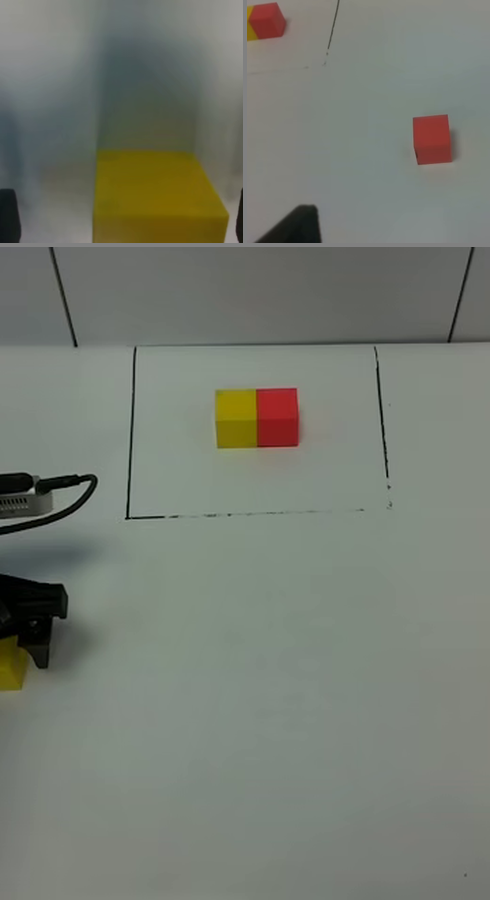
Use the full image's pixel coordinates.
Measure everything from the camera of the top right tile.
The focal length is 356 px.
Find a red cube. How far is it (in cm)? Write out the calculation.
Position in the image: (432, 139)
Edges: (430, 116), (434, 163)
Size in the image = sqrt((434 - 430)**2 + (163 - 116)**2) = 47 px
Physical size ~ 5.3 cm
Distance from the camera = focal length * physical size / size in the image = 356 * 5.3 / 47 = 40.1 cm
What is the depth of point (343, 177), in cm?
39.7
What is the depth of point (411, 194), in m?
0.373
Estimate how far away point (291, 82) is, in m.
0.503
